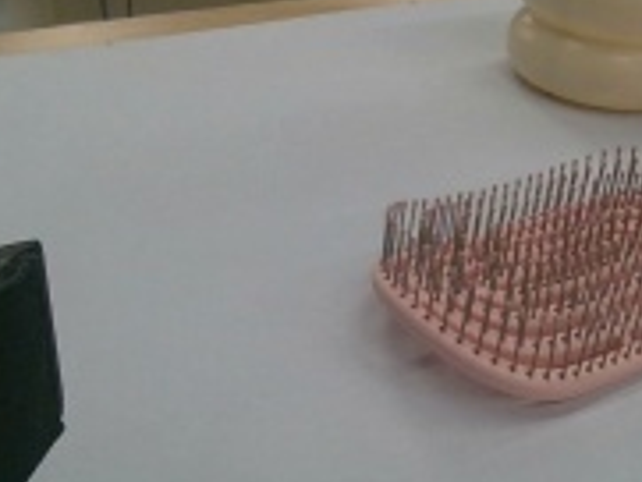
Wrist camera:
Query: How far back from the lens is the hairbrush at (597, 264)? (in m) Digits only.
Result: 0.234
Query: Give the 3D distance separating point (427, 380) and point (1, 37). (in m) Digits only.
Result: 0.394
Query: Estimate the true distance between the hairbrush at (597, 264) and point (250, 164). (in m) Digits only.
Result: 0.143
Query: What depth would a depth sensor at the camera report for point (69, 164)? (in m) Digits only.
Result: 0.307
Query: How far off is point (246, 51) from whoever took this picture? (in m) Digits only.
Result: 0.420
Query: What distance is point (250, 164) from the camera at? (in m) Digits only.
Result: 0.313
